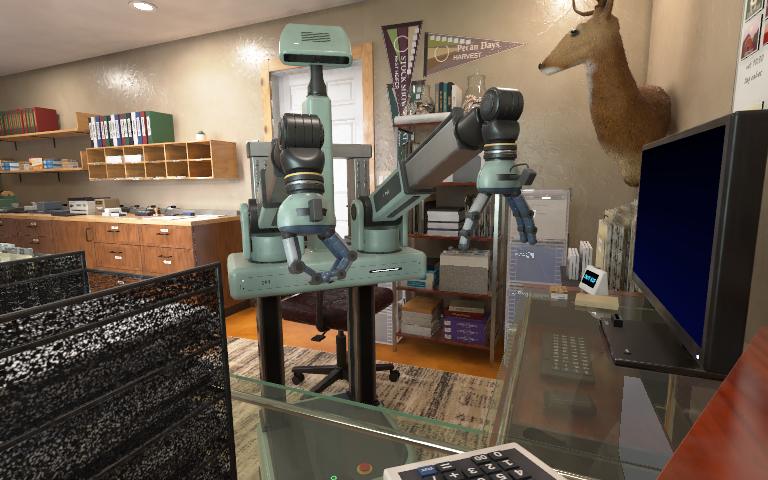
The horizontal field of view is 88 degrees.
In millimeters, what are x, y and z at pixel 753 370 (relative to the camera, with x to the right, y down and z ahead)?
(392, 139, 421)

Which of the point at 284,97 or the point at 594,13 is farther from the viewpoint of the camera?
the point at 284,97

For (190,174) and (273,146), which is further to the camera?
(190,174)

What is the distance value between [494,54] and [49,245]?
4.311m

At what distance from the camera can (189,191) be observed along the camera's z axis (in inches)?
149.61

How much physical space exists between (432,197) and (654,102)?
1.361 meters

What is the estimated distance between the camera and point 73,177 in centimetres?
445.4

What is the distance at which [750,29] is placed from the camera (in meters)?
1.037

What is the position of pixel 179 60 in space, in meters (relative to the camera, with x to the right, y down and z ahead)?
(-1.866, -1.638, 3.622)

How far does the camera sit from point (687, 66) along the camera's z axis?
5.191 feet

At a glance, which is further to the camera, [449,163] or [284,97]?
[284,97]

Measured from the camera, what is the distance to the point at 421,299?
111.29 inches

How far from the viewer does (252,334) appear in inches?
119.32

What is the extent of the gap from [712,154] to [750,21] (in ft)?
2.469

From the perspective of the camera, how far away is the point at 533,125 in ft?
8.385

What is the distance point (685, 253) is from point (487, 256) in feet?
5.475

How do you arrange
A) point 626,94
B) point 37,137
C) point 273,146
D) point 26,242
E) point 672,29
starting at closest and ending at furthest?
point 273,146, point 626,94, point 672,29, point 26,242, point 37,137

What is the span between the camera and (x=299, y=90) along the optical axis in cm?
328.8

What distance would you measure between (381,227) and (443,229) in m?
1.266

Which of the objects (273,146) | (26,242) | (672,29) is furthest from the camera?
(26,242)

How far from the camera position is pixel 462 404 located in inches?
80.23

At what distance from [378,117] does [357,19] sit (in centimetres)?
72.4

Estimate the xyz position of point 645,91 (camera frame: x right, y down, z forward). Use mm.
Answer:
(1110, -630, 1684)
